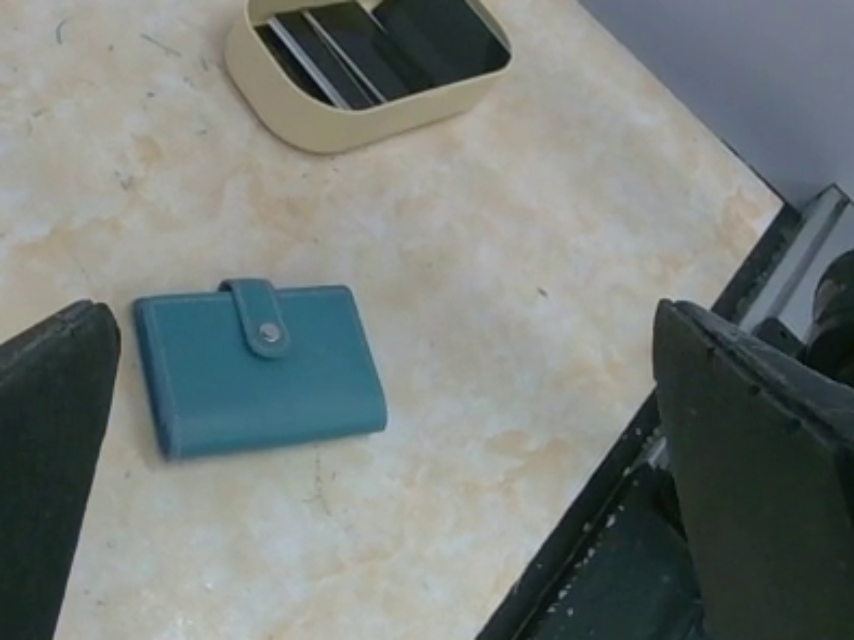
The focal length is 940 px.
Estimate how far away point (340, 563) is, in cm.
39.9
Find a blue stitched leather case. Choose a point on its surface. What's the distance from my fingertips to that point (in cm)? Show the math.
Where the fingertips would meet: pixel (380, 325), depth ~ 14.9 cm
Blue stitched leather case: pixel (260, 370), depth ~ 41.2 cm
Ahead = object depth - fingertip depth = 41.2 - 14.9 = 26.3 cm
Right of the fingertips ~ -5.3 cm
Down from the fingertips ~ 5.4 cm
Distance = sqrt(ahead**2 + right**2 + down**2) = sqrt(26.3**2 + (-5.3)**2 + 5.4**2) = 27.4 cm
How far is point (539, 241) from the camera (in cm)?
57.8
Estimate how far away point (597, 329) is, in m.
0.556
